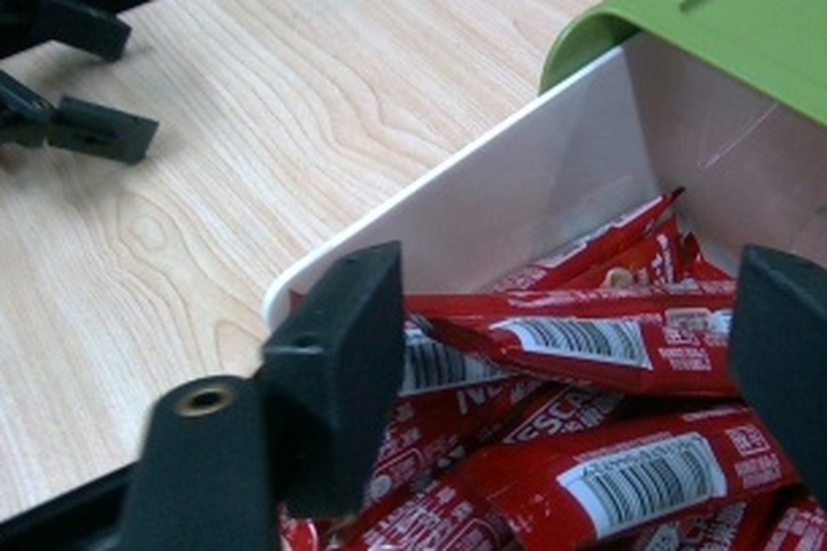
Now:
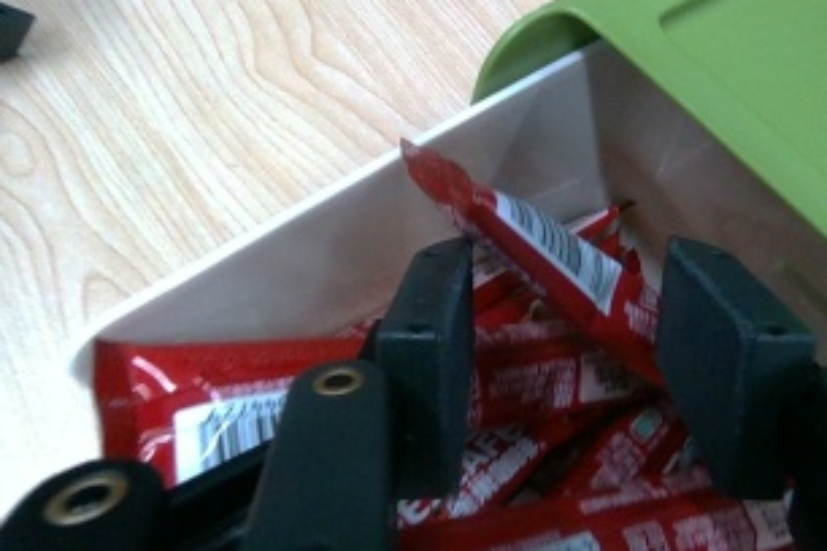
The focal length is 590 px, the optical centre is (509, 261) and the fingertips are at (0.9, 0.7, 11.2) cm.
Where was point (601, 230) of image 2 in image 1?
[657, 216]
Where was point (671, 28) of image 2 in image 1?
[692, 14]
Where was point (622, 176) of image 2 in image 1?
[670, 167]
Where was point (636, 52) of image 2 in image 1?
[670, 33]
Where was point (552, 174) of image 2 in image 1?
[604, 174]
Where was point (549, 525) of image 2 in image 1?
[659, 429]
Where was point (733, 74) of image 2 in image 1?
[751, 39]
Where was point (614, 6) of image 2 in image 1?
[643, 3]
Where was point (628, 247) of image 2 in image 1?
[685, 233]
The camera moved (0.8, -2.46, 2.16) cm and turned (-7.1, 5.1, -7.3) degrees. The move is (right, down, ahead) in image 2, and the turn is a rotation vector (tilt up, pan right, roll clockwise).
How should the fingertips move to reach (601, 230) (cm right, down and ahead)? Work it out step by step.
In image 1: (657, 216)
Lens distortion: small
With the camera's turn undone = (657, 216) rotated by (7.1, -5.1, 7.3) degrees = (613, 159)
Parallax in y = 159 - 230 = -71 px
Pixels from centre = 159 - 261 = -102 px
Depth = (focal length * move down - pixels from centre * move ahead) / parallax = (590 * (-2.46) - (-102) * 2.16) / (-71) = (-1451.4 - (-220.32)) / (-71) = -1231.08 / (-71) = 17.3 cm
Right of the camera = (x - centre x) * depth / focal length = (601 - 509) * 17.3 / 590 = 2.7 cm
Down from the camera = (y - centre y) * depth / focal length = (230 - 261) * 17.3 / 590 = -0.9 cm
Offset = (right, down, depth) - fingertips = (2.7, -0.9, 17.3) - (0.9, 0.7, 11.2) = (1.8, -1.6, 6.1) cm
Between the fingers? no
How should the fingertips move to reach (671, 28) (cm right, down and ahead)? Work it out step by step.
In image 1: (692, 14)
Lens distortion: small
With the camera's turn undone = (692, 14) rotated by (7.1, -5.1, 7.3) degrees = (680, -45)
Parallax in y = -45 - 28 = -73 px
Pixels from centre = -45 - 261 = -306 px
Depth = (focal length * move down - pixels from centre * move ahead) / parallax = (590 * (-2.46) - (-306) * 2.16) / (-73) = (-1451.4 - (-660.96)) / (-73) = -790.44 / (-73) = 10.8 cm
Right of the camera = (x - centre x) * depth / focal length = (671 - 509) * 10.8 / 590 = 3.0 cm
Down from the camera = (y - centre y) * depth / focal length = (28 - 261) * 10.8 / 590 = -4.3 cm
Offset = (right, down, depth) - fingertips = (3.0, -4.3, 10.8) - (0.9, 0.7, 11.2) = (2.1, -5.0, -0.4) cm
Between the fingers? no
